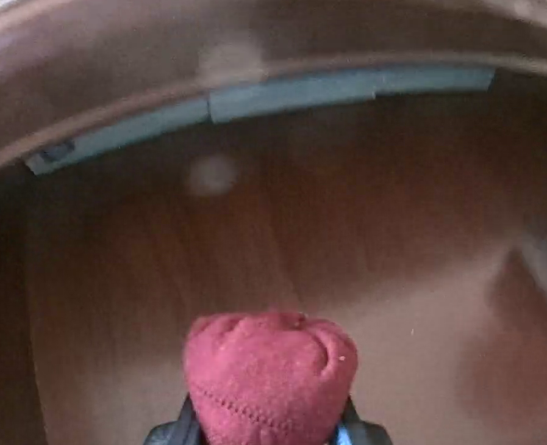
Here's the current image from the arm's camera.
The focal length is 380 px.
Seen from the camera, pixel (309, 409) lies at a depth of 75 mm.
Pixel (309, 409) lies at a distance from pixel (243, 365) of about 18 mm.
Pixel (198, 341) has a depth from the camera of 90 mm.
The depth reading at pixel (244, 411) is 74 mm.
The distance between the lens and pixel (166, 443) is 75 mm.
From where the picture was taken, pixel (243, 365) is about 80 mm away.
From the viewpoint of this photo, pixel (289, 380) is 77 mm away.
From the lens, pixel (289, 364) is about 80 mm away.
